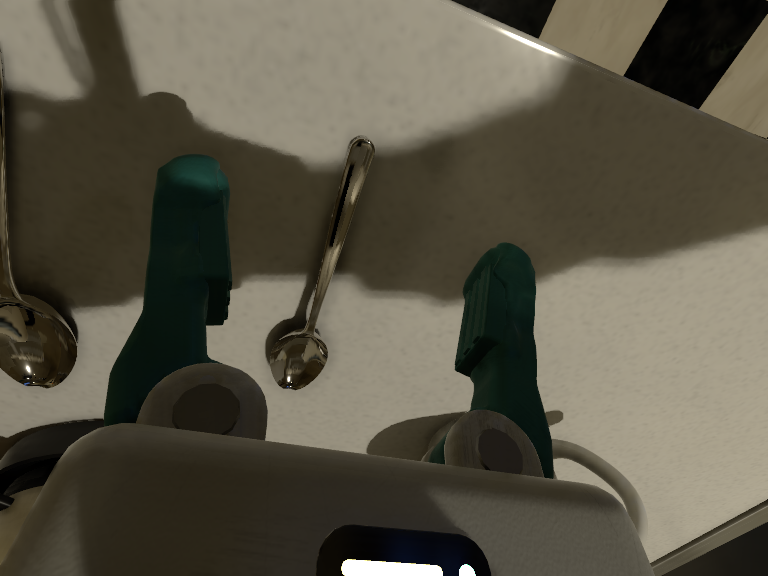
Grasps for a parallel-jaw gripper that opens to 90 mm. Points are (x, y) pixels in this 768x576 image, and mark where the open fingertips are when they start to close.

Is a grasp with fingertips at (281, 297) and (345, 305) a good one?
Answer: Yes

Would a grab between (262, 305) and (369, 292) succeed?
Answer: Yes

